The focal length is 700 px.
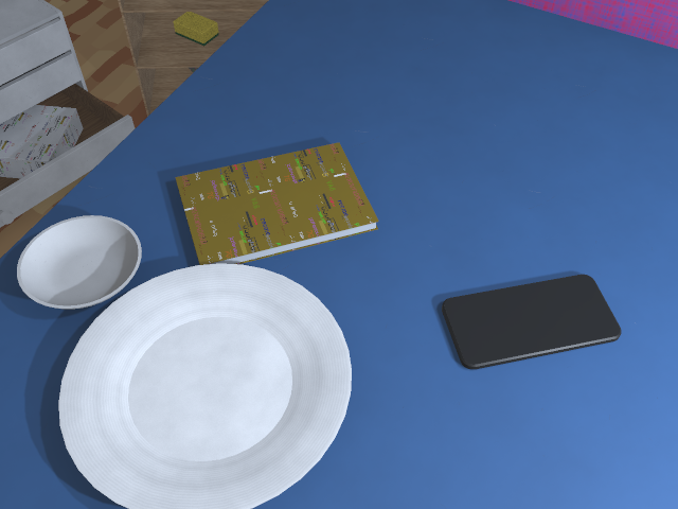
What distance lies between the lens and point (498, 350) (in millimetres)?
618

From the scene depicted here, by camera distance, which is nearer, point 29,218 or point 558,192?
point 558,192

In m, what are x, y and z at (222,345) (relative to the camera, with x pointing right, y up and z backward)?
(-0.102, -0.080, -0.624)

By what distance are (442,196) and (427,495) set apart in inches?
12.83

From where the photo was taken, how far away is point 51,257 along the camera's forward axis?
2.230 feet

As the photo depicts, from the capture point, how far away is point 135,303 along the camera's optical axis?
2.092ft

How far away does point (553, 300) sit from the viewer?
65.3cm

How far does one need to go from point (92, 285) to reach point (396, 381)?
296mm

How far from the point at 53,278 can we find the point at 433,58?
0.532m

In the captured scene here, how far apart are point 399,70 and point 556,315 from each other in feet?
1.310

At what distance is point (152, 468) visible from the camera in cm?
54.9

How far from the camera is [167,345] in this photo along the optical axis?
2.047ft

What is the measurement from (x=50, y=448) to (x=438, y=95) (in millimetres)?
572

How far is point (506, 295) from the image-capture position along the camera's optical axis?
657 millimetres

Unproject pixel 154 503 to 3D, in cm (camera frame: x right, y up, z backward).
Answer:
(-13.6, -18.4, -52.5)

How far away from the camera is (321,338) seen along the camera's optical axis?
618 millimetres

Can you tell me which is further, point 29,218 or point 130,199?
point 29,218

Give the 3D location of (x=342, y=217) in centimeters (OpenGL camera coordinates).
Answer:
(0.4, 3.7, -70.9)

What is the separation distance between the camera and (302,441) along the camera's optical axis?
1.833 ft

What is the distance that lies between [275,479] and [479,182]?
393 mm
